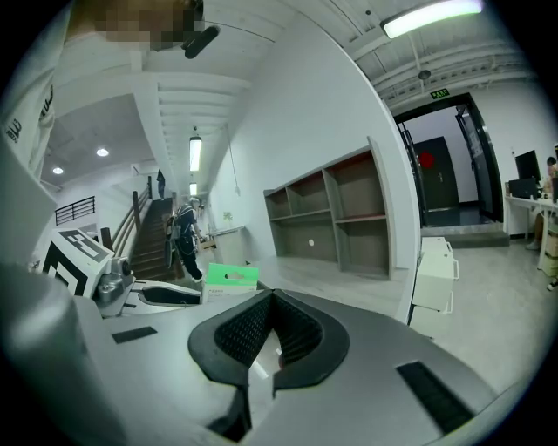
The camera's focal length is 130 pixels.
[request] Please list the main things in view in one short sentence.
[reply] The view includes black gripper fingers, a green and white item, a block with a black and white marker pattern, a shelf unit, white drawers, a staircase, a doorway, ceiling lights and people.
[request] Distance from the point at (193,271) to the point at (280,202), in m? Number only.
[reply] 1.77
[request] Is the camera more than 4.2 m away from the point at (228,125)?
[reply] no
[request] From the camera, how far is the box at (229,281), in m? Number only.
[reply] 0.15
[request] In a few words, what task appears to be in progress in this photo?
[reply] Apparently reaching for a green and white item.
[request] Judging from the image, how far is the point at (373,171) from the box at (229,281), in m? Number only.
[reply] 0.71
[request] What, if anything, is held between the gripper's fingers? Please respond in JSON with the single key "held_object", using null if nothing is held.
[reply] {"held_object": null}
